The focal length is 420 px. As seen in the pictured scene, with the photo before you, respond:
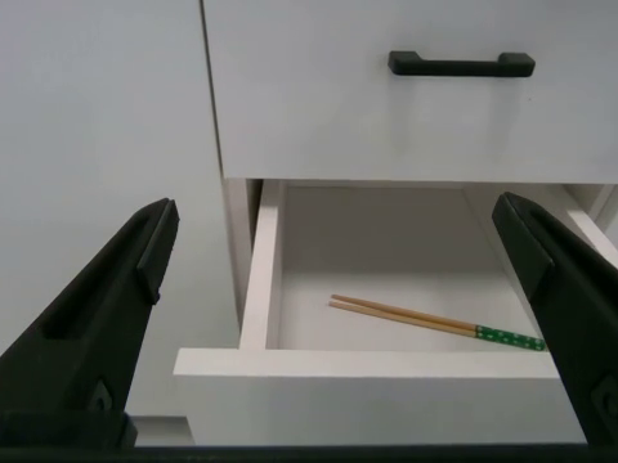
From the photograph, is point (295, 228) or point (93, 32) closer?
point (93, 32)

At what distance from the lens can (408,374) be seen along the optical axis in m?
0.239

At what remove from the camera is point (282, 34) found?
28.5cm

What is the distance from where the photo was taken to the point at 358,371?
0.239 metres

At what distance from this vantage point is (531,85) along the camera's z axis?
0.317 metres

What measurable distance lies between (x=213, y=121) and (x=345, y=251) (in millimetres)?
265

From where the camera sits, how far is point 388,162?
1.148 ft

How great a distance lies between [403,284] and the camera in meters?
0.495

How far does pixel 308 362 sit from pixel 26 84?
0.273m

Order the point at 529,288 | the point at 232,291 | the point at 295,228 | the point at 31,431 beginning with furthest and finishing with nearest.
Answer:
the point at 295,228, the point at 232,291, the point at 529,288, the point at 31,431

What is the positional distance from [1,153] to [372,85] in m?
0.290

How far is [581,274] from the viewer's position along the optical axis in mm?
93

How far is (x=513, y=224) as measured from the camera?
0.391 ft

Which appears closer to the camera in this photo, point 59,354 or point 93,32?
point 59,354

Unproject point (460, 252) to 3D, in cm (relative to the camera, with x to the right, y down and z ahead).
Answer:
(19.1, 2.7, 53.1)

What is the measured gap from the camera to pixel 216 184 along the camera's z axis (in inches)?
13.85

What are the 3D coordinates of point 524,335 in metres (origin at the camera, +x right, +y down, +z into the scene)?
(0.219, 0.106, 0.424)

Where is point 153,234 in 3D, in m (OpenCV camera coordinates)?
(-0.040, 0.001, 0.109)

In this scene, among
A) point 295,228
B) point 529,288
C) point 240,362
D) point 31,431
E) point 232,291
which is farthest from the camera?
point 295,228

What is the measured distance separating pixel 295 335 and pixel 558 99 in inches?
12.57

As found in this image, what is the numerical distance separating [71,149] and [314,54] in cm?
20.1

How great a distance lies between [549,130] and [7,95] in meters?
0.413

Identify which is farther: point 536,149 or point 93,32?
point 536,149
